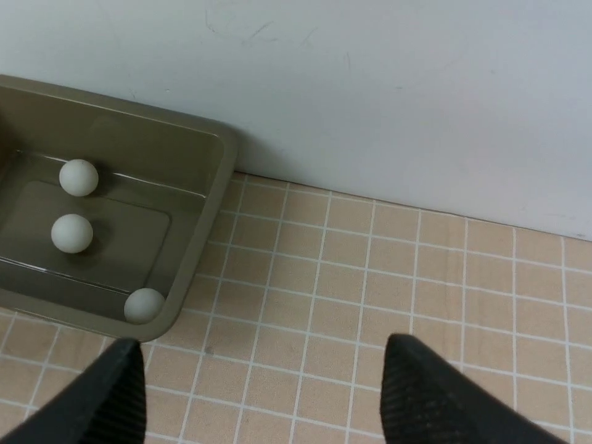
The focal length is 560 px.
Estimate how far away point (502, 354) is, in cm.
52.2
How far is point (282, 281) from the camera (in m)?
0.565
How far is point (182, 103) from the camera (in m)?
0.556
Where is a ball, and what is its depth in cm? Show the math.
Pixel: (71, 230)
Opposite edges: (50, 233), (92, 233)
Size in the image = 92 - 50 = 42 px
Real size ≈ 4.1 cm
Distance from the camera = focal length * real size / size in the image = 560 * 4.1 / 42 = 54.7 cm
